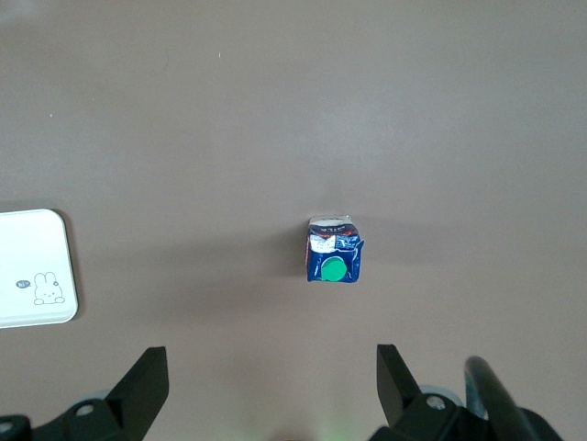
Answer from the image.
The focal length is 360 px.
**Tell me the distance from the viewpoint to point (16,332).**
69.3 cm

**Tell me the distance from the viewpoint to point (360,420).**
70.7 cm

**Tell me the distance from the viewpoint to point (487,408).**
11.8 cm

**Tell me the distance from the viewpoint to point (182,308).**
68.3 cm

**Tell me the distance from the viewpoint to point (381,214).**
65.6 cm

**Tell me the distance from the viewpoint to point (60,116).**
64.3 cm

